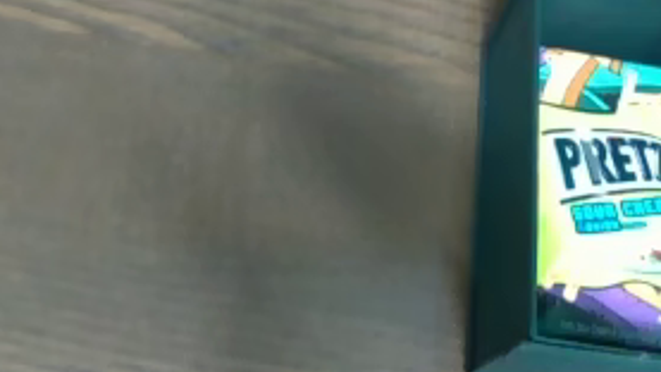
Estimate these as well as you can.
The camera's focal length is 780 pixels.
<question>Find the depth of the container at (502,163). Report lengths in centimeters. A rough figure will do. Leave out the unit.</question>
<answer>35</answer>
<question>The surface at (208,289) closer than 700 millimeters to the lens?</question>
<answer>yes</answer>
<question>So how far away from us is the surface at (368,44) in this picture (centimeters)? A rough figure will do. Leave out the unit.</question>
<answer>42</answer>
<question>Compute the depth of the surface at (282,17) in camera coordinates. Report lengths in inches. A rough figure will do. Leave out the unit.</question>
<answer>16</answer>
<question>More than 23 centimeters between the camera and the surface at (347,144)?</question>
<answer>yes</answer>
